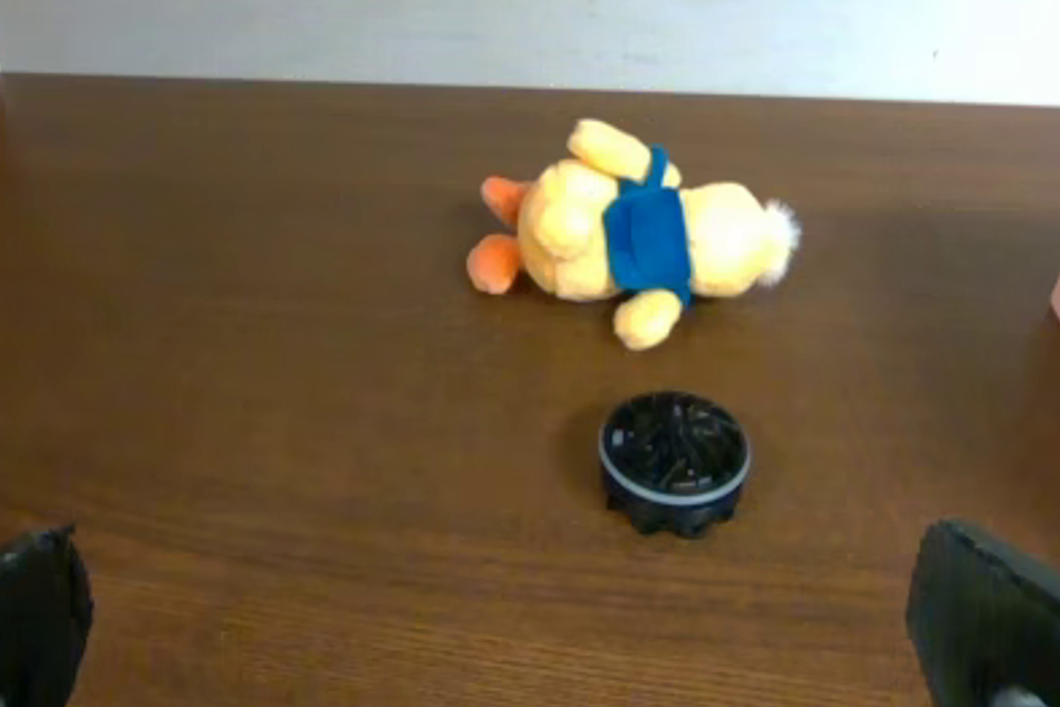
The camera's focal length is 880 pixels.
Planning a pinch grasp on the small black round disc located at [678, 460]: how wide is it (centimeters)? Round it. Return JSON. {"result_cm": 5}
